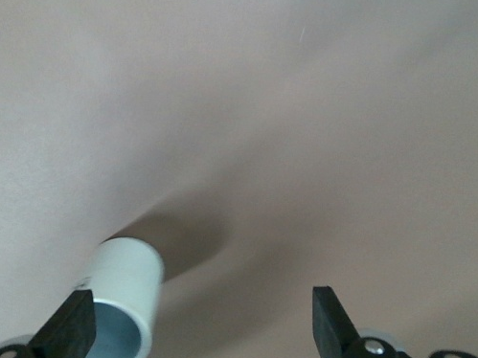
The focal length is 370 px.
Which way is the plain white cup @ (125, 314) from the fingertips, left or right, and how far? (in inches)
left 2.9 inches

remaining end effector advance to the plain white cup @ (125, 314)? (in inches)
4.9 inches

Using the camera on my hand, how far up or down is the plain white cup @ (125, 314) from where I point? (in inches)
down 3.2 inches

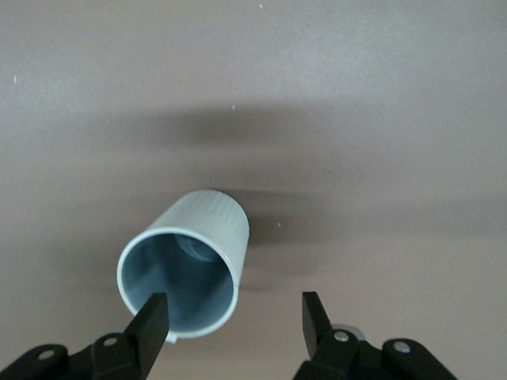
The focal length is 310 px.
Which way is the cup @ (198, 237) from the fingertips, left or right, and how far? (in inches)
left 1.0 inches

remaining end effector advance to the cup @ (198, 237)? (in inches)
1.4 inches

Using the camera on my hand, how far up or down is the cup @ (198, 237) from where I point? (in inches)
up 1.0 inches

